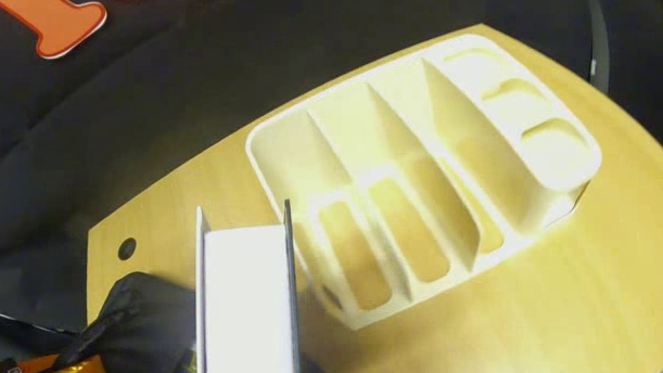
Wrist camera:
what depth is the spot at column 499, row 283 at
[a] 3.7 inches [b] 7.3 inches [c] 14.6 inches
Answer: c
What's the z-distance of the spot at column 219, row 66 from the camera?
[a] 33.7 inches [b] 90.3 inches [c] 55.2 inches [d] 20.6 inches
Answer: d
What's the as-the-crow-flies distance from the spot at column 169, row 248 to the spot at column 435, row 88?
[a] 73.3 inches [b] 38.8 inches [c] 20.5 inches
Answer: c
Tell me the distance from the camera to the spot at column 306, row 140.
[a] 30.0 inches [b] 16.4 inches
Answer: b
Determine the additional camera distance of the spot at column 169, row 248 over the spot at column 435, row 88.
[a] 3.1 inches [b] 6.3 inches
Answer: b
what is distance of the spot at column 239, row 118 to the camera
[a] 53.0 inches [b] 25.8 inches [c] 109.0 inches
Answer: b
